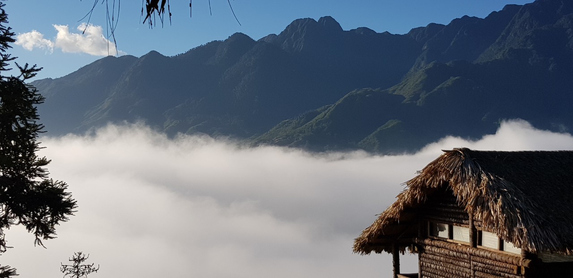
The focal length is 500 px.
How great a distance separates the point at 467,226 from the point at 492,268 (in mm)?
1015

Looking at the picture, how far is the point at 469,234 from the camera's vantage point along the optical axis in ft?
34.4

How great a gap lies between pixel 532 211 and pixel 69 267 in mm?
15574

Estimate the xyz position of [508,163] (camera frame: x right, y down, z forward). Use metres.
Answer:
(4.61, 0.51, 10.33)

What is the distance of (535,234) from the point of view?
28.5 feet

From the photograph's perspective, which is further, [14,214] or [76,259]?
[76,259]

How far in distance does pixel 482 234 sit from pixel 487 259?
0.55 meters

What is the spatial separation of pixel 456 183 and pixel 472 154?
70cm

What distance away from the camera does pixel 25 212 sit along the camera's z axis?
1187 cm

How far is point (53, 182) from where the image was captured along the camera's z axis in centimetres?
1296

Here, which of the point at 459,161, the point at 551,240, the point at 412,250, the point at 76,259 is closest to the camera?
the point at 551,240

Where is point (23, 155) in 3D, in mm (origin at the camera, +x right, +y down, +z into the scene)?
(-6442, 401, 12227)

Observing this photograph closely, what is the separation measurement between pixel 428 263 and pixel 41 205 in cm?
940

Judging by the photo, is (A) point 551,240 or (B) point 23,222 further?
(B) point 23,222

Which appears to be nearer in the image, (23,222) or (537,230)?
(537,230)

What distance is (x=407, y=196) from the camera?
1135cm

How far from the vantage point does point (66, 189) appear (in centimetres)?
1311

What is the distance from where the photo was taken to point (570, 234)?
8.88m

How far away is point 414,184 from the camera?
11.2 metres

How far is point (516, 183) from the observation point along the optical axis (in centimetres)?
973

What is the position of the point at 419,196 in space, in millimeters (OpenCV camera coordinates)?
(2990, 1302, 11188)

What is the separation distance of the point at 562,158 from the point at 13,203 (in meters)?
12.6

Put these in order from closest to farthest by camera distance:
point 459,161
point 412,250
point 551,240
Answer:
point 551,240 < point 459,161 < point 412,250
